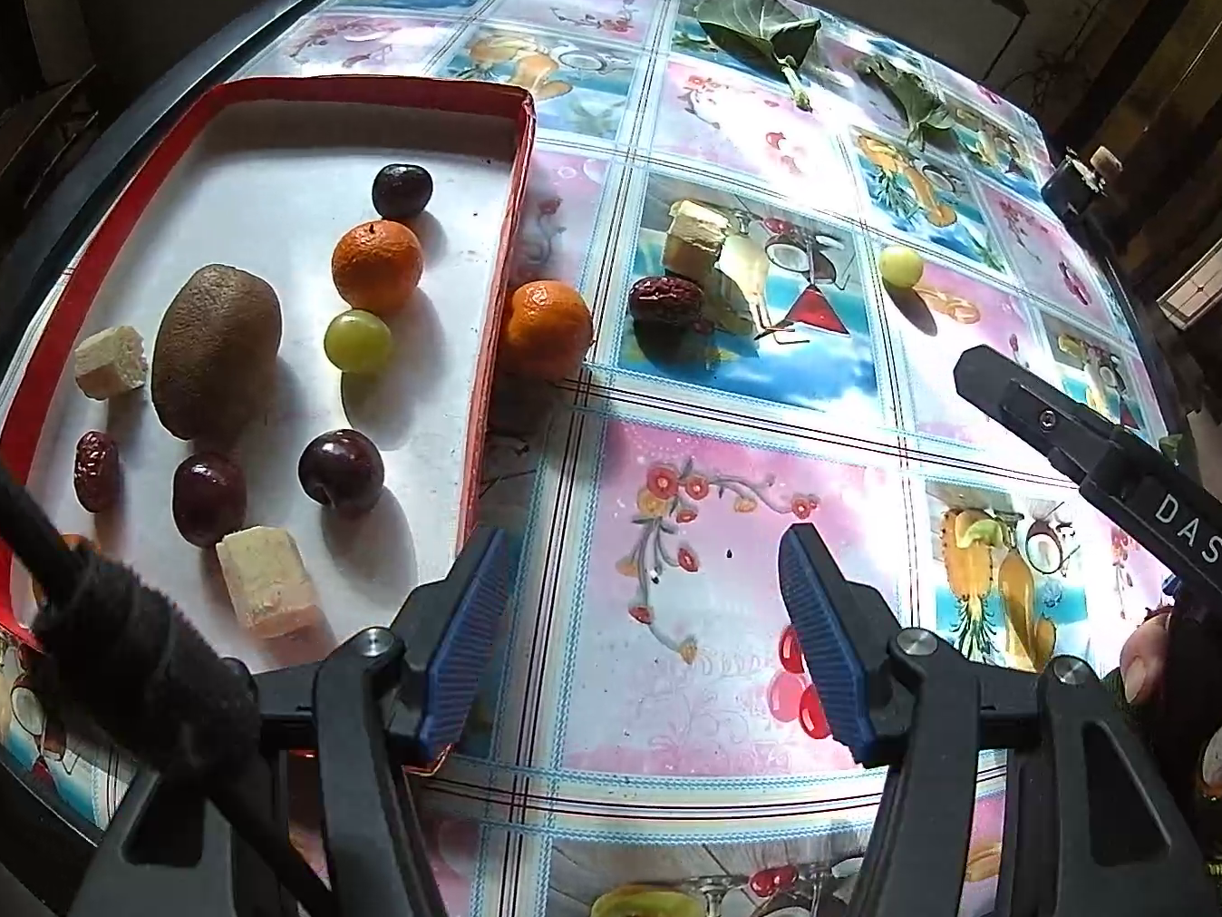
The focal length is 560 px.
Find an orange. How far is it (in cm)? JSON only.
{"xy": [548, 330], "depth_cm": 18.0}
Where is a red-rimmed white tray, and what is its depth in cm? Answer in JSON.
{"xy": [521, 156], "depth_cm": 23.8}
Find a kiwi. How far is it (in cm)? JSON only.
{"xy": [215, 351], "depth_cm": 14.2}
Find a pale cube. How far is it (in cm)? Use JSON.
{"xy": [695, 235], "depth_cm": 22.6}
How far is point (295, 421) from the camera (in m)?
0.168
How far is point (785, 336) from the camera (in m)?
0.244
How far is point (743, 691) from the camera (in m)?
0.163
